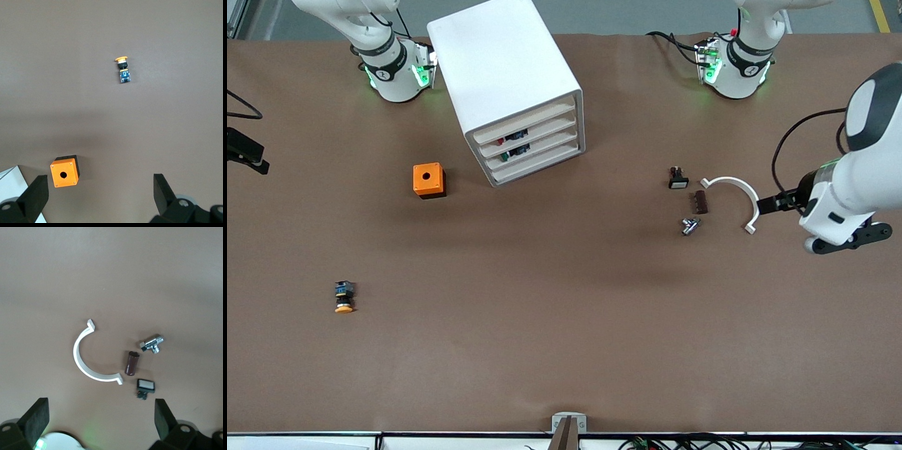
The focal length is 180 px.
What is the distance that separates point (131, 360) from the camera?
1.516ft

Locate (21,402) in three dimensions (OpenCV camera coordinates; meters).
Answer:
(-0.299, 0.215, 0.598)

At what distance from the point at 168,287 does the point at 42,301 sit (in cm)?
30.5

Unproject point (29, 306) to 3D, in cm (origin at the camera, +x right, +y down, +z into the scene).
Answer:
(-20.9, -8.2, 46.0)

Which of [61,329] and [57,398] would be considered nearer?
[61,329]

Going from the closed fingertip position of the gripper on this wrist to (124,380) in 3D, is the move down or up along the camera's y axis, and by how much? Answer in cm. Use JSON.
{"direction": "down", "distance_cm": 5.7}

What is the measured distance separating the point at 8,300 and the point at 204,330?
19.53 inches

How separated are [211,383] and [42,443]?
0.592m

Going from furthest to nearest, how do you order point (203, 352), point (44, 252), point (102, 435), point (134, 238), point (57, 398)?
point (102, 435) → point (57, 398) → point (203, 352) → point (44, 252) → point (134, 238)

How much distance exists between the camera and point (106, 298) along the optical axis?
43.0cm

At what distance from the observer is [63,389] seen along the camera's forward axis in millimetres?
554

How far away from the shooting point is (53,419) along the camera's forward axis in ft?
2.011

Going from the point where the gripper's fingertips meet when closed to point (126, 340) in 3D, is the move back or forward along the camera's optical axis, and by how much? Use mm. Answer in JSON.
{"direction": "forward", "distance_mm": 303}

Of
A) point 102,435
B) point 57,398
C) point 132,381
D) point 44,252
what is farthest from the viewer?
point 102,435

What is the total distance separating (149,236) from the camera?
1.215ft

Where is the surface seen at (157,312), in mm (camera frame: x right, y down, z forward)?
(111, -61, 430)

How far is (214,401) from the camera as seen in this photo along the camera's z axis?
1.679ft

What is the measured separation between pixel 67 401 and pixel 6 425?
19.56 inches

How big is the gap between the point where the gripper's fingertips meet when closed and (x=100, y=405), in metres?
0.427

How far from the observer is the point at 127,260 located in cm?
39.3

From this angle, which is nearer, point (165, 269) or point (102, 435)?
point (165, 269)

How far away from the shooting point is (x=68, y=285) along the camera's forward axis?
0.428 m

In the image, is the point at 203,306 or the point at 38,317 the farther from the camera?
the point at 38,317

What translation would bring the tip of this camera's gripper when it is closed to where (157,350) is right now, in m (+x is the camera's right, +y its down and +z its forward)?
(0.123, -0.033, 0.285)

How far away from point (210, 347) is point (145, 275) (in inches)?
9.60

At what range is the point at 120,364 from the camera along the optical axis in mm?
497

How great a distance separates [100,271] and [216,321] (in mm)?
296
